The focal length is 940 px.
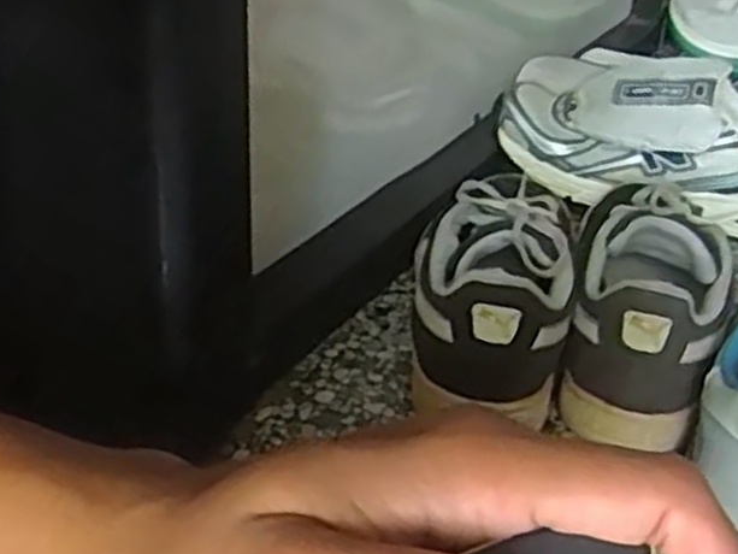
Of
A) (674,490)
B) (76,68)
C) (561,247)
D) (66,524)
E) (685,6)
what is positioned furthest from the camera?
(685,6)

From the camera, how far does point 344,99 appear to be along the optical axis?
798mm

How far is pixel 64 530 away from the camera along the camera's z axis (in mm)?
215

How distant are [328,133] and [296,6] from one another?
0.392 ft

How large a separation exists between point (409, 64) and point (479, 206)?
10.51 inches

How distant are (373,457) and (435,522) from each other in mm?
18

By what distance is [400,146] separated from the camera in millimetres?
774

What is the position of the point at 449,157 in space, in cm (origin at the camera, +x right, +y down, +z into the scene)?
(6.2, -9.2, 71.9)

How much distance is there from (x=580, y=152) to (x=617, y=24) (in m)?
0.509

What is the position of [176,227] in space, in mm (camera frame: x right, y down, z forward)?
(-79, -21, 392)

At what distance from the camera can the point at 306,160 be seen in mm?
791

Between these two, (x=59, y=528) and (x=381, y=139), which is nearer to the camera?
(x=59, y=528)

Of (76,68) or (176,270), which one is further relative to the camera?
(176,270)

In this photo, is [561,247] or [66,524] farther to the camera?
[561,247]

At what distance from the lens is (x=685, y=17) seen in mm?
1105

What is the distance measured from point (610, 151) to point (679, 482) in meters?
0.545

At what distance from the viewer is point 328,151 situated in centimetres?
79.1

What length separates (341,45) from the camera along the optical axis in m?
0.802

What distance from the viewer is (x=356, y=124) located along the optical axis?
0.792 metres

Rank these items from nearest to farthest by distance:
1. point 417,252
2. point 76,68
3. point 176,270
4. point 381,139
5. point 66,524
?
point 66,524, point 76,68, point 176,270, point 417,252, point 381,139

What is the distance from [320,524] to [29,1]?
24.8cm

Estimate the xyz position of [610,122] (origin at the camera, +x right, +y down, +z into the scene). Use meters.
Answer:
(0.182, -0.116, 0.696)

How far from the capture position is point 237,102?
40.7cm
